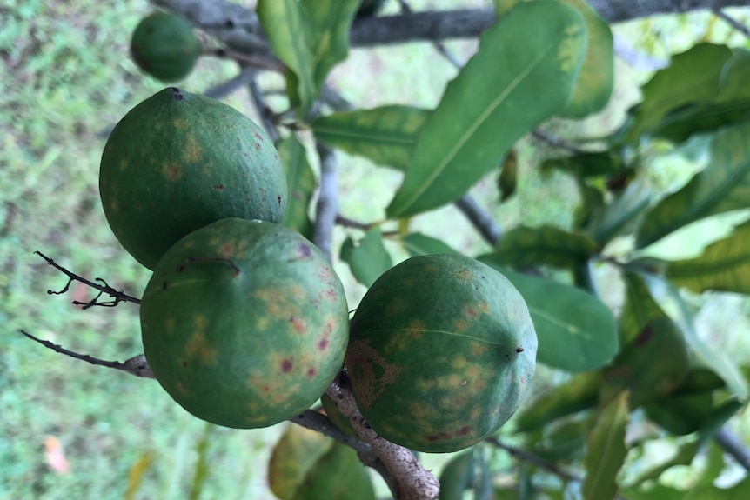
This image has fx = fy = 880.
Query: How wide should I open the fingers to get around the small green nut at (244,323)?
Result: Approximately 3 cm.
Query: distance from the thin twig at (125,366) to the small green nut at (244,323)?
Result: They're about 4 cm apart.
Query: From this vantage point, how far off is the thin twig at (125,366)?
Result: It's 16 cm away.
